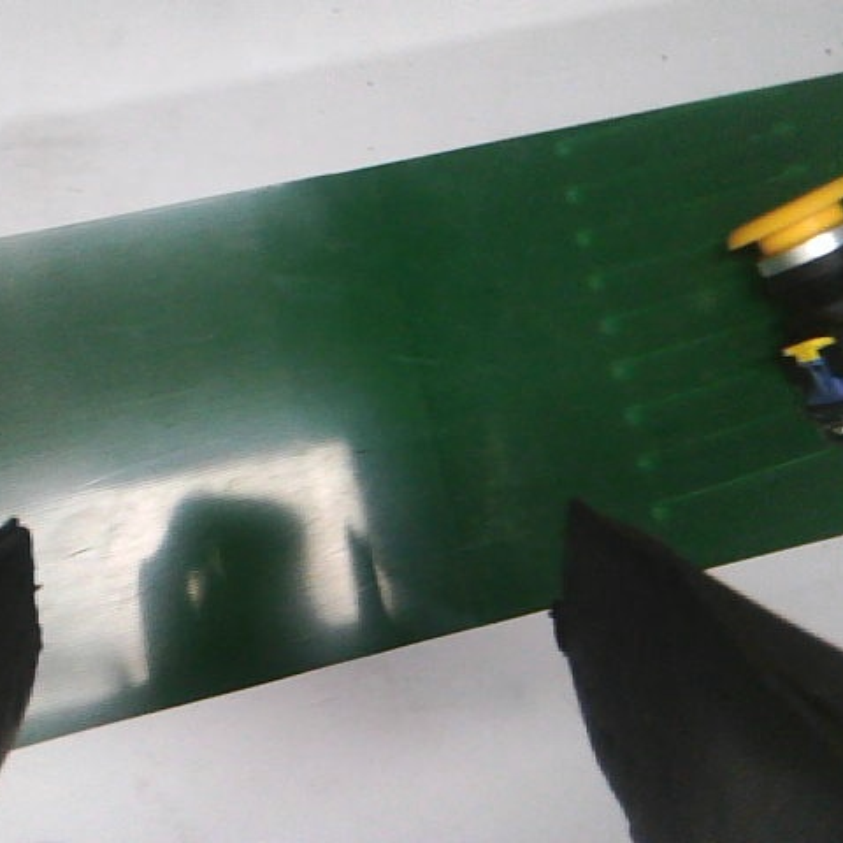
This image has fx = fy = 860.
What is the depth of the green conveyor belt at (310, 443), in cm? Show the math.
Actual size ≈ 14.7 cm
Endpoints: (261, 191), (352, 656)
Apparent size = √((352 − 261)² + (656 − 191)²) = 474 px
Distance from the camera = focal length × actual size ÷ apparent size = 860 × 14.7 ÷ 474 = 26.7 cm
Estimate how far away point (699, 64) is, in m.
0.339
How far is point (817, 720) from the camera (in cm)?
6.8
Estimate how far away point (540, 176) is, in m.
0.273
